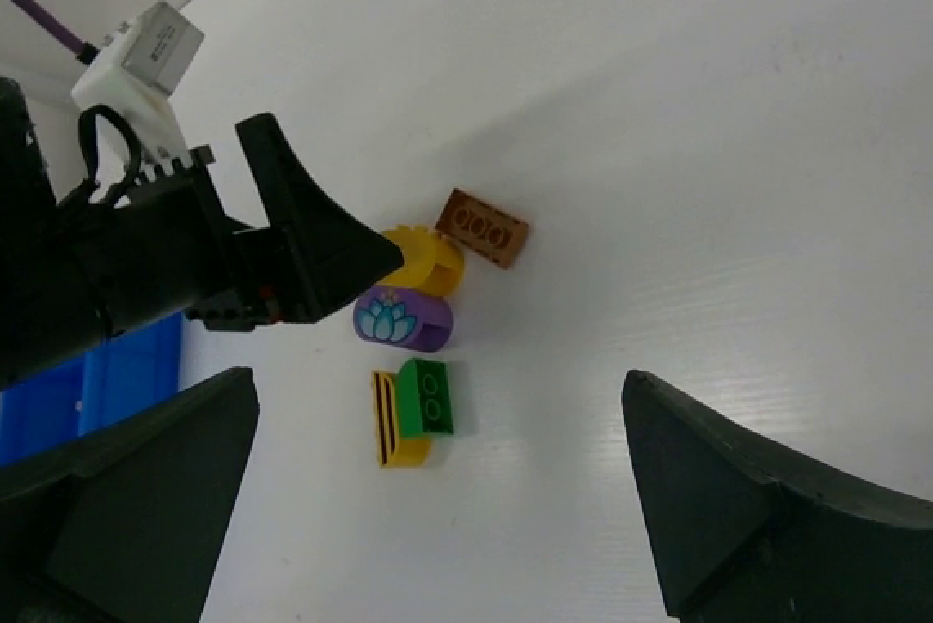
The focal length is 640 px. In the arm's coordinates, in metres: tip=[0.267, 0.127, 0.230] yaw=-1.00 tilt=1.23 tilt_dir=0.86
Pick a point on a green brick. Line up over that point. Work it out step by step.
Green brick: pixel (424, 399)
Spot straight below the gripper: (728, 431)
Error right in the image ≈ -0.171 m
Error up in the image ≈ 0.023 m
Image right, in the arm's axes = (cos(yaw), sin(yaw)) = (cos(-1.00), sin(-1.00)) = (0.540, -0.841)
Image up, in the arm's axes = (-sin(yaw), cos(yaw)) = (0.841, 0.540)
Move = error right × image right + error up × image up = -0.171 × (0.540, -0.841) + 0.023 × (0.841, 0.540) = (-0.073, 0.156) m
Goal = tip + move = (0.267, 0.127) + (-0.073, 0.156) = (0.194, 0.283) m
Length of the move = √((-0.073)² + 0.156²) = 0.172 m
Lined up already (within 0.02 m)? 0.172 ≥ 0.02, so no
